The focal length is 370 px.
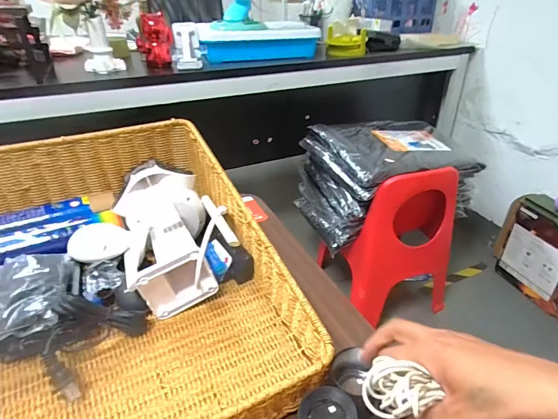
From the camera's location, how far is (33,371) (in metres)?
0.416

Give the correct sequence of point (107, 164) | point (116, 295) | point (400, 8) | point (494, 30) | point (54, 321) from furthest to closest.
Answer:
point (400, 8), point (494, 30), point (107, 164), point (116, 295), point (54, 321)

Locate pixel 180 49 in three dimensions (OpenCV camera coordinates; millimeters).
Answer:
(-274, -448, 1070)

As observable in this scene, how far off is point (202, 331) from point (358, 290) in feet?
2.567

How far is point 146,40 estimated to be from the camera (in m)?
1.018

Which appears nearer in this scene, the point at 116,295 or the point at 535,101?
the point at 116,295

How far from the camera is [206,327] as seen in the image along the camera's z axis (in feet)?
1.502

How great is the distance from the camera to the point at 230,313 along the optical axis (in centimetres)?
47.4

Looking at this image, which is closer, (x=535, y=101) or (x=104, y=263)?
(x=104, y=263)

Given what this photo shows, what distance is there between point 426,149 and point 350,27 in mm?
523

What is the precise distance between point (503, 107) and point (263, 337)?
1351 millimetres

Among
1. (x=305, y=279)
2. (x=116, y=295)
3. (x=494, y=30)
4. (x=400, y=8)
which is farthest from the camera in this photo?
(x=400, y=8)

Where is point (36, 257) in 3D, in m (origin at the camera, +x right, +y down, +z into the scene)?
(-0.291, 0.057, 0.477)

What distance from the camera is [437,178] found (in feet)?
3.211

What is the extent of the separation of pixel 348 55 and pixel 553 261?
96.0cm

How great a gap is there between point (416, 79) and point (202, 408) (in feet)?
4.849

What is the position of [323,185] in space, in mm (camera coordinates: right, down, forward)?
(141, -74, 1138)

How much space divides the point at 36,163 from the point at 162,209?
0.213 meters

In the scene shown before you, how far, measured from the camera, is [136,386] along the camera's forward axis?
15.77 inches

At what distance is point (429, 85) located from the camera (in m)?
1.482

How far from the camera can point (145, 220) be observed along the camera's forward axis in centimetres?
53.0

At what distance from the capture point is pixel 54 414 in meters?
0.381

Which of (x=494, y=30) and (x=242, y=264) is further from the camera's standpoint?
(x=494, y=30)
